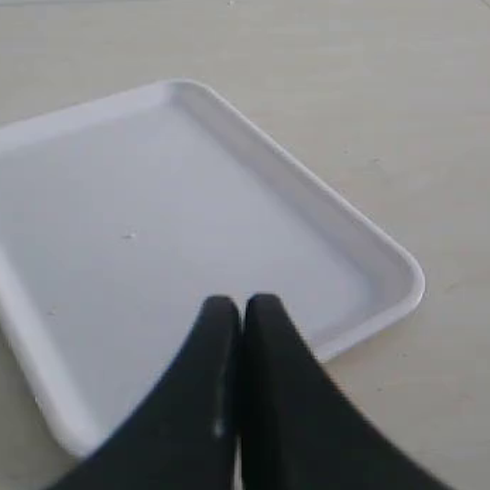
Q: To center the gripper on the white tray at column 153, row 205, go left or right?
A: My answer: left.
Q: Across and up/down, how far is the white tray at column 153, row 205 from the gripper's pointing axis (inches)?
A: Move 2.0 inches to the left and 3.8 inches down.
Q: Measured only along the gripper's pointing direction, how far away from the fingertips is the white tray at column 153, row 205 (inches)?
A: About 10.8 inches.
